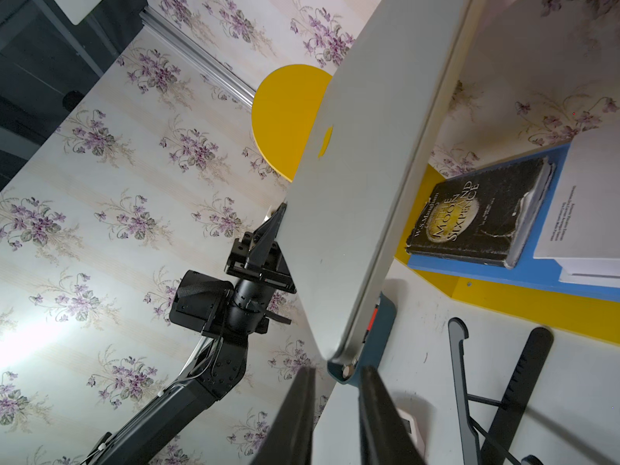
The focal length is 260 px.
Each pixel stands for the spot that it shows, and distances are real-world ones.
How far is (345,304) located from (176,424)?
41.4 cm

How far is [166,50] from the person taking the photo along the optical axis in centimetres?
74.6

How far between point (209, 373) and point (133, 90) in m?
0.71

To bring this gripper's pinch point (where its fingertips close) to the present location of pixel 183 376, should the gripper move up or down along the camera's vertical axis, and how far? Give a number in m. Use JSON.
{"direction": "down", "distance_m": 0.142}

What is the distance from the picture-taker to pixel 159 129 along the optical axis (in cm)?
74.1

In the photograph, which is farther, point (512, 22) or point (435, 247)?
point (435, 247)

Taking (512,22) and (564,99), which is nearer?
(512,22)

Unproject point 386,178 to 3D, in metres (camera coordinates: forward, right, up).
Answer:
(0.098, 0.030, 0.019)

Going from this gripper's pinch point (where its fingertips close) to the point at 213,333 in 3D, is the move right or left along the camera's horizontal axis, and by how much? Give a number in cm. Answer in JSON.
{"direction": "left", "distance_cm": 14.5}

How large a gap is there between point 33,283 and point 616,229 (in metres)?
1.02

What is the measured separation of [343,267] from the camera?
0.361 feet

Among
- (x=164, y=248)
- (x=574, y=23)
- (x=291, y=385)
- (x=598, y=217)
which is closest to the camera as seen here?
(x=291, y=385)

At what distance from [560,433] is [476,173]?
0.35 metres

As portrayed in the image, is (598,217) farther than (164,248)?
No

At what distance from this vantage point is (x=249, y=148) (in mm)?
803

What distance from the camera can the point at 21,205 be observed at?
0.66 m

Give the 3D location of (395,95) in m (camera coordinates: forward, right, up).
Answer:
(0.118, 0.040, 0.060)

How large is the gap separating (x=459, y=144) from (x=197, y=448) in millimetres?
974

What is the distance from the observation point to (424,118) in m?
0.09

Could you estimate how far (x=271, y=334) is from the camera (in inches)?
31.71

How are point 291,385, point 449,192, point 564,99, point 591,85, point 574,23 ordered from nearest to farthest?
point 291,385 < point 574,23 < point 591,85 < point 564,99 < point 449,192

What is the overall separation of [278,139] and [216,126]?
0.41m

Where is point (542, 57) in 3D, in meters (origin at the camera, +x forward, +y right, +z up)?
(0.317, 0.308, 0.216)

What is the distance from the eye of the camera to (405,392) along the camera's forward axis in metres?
0.53

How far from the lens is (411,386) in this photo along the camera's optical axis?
52.5cm

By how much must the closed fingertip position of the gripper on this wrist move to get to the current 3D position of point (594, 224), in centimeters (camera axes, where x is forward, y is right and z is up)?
(11.6, 24.5, 5.7)

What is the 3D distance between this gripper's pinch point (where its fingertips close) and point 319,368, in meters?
0.83
